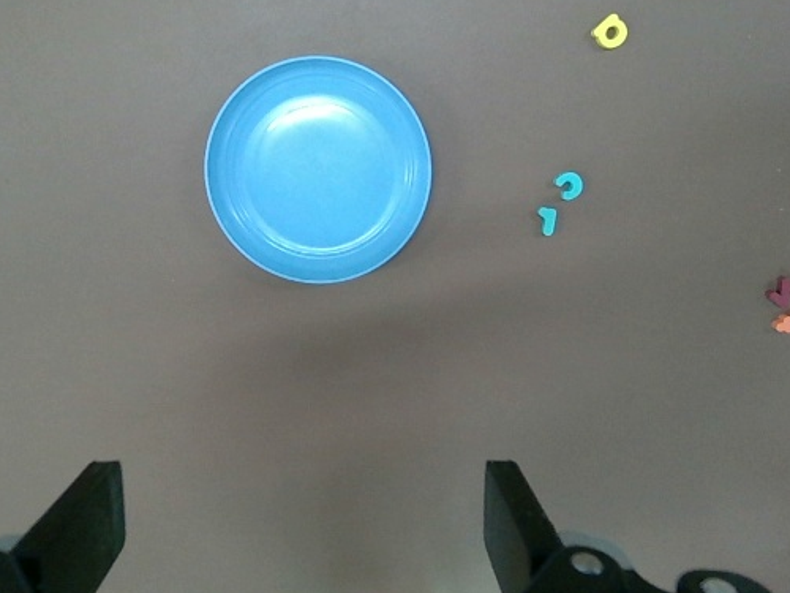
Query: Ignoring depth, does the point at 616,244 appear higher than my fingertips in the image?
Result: Yes.
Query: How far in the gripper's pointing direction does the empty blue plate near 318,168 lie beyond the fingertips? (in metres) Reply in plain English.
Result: Along the gripper's pointing direction, the empty blue plate near 318,168 lies ahead of the fingertips by 0.396 metres.
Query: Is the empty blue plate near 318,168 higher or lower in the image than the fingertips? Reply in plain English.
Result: The empty blue plate near 318,168 is higher in the image.
